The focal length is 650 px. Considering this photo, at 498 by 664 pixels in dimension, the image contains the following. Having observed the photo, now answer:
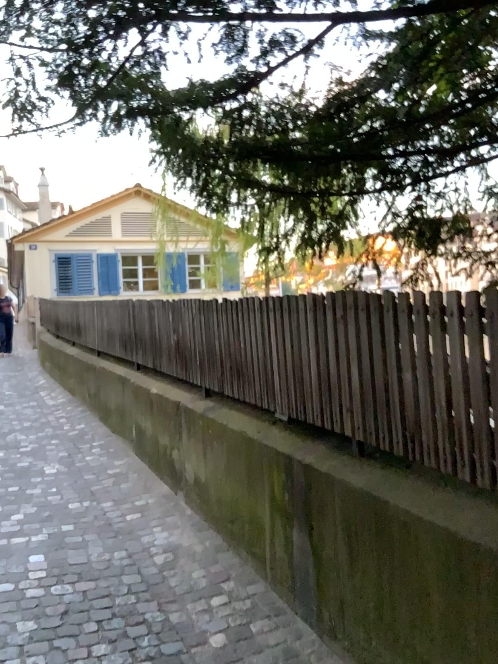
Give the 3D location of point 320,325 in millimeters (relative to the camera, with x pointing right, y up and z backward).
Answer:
(302, 26, -2729)

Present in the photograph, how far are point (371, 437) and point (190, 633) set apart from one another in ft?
3.87

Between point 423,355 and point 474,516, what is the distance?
1.69 feet

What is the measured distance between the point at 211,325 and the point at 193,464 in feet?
2.97

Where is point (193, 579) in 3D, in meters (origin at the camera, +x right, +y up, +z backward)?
(-0.28, -1.24, -3.25)

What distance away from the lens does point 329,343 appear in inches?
105

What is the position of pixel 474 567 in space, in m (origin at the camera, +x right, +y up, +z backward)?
(0.61, -0.64, -1.76)

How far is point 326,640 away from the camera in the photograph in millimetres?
2576

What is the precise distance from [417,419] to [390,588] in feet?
1.84

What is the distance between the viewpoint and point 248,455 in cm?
330

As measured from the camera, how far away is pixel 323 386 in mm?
2740

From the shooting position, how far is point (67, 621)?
2839mm

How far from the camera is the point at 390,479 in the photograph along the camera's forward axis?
7.38ft

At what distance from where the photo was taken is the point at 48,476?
196 inches

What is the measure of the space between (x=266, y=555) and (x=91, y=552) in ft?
3.56

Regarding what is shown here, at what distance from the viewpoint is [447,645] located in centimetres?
188

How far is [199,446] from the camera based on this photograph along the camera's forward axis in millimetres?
4001
